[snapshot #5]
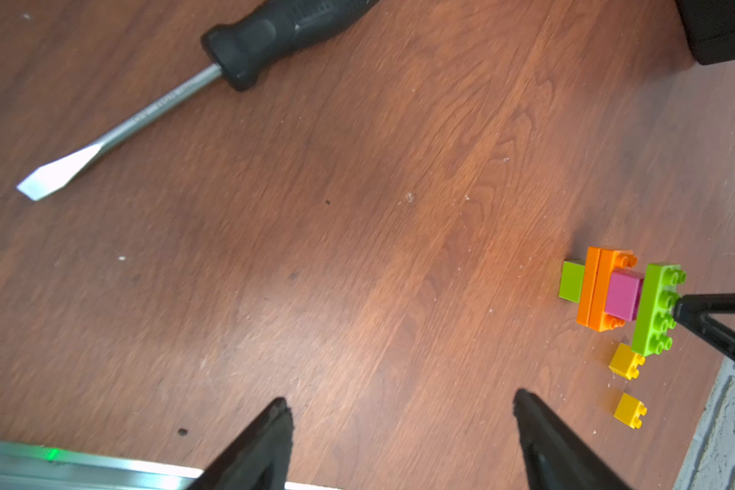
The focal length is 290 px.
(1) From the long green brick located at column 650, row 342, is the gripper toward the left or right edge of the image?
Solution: left
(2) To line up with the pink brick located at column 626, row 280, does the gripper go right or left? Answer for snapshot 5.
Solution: right
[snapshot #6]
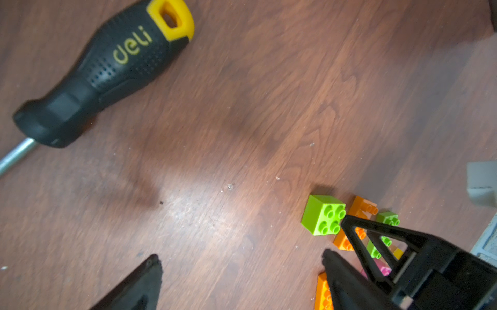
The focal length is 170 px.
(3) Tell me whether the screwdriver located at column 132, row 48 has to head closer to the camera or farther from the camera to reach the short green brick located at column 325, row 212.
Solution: farther
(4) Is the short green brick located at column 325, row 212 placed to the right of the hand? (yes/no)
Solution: yes
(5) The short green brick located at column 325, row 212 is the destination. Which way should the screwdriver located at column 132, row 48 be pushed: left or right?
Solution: right
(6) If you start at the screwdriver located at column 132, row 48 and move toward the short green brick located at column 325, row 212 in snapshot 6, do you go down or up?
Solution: down
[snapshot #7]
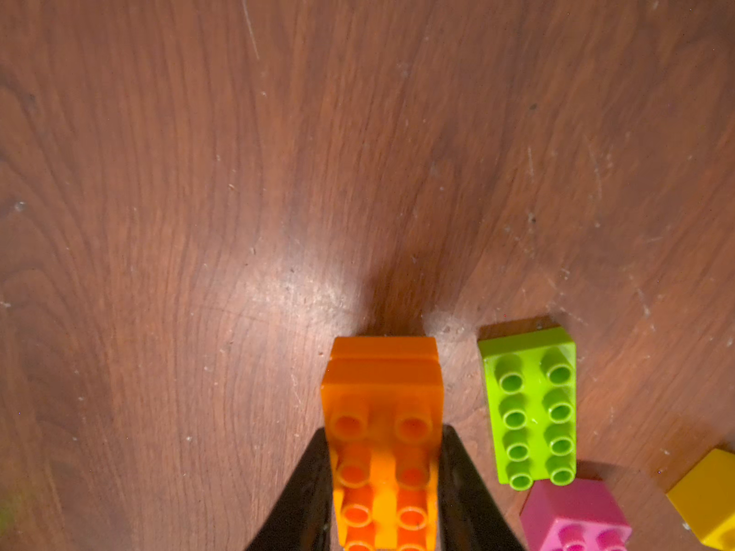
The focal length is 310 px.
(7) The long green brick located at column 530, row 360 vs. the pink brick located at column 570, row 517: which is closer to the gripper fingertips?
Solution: the long green brick
